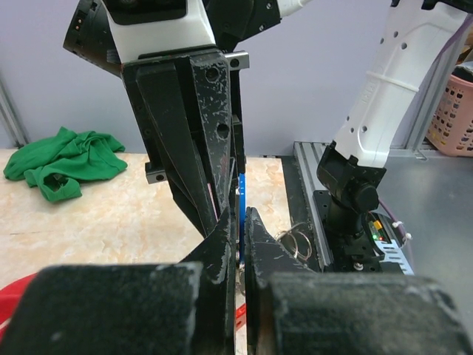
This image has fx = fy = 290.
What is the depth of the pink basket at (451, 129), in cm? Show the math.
Actual size ≈ 17.6 cm
Opposite edges: (449, 79), (449, 154)
Size in the image = 154 - 79 = 75 px
Distance = focal length · actual size / size in the image = 290 · 17.6 / 75 = 68.1 cm
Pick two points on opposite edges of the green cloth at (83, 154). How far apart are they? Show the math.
Actual size ≈ 20.5 cm
Opposite edges: (27, 183), (115, 139)
Size in the image = √((115 - 27)² + (183 - 139)²) = 98 px
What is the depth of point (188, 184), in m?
0.170
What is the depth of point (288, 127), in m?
0.732
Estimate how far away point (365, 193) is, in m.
0.389
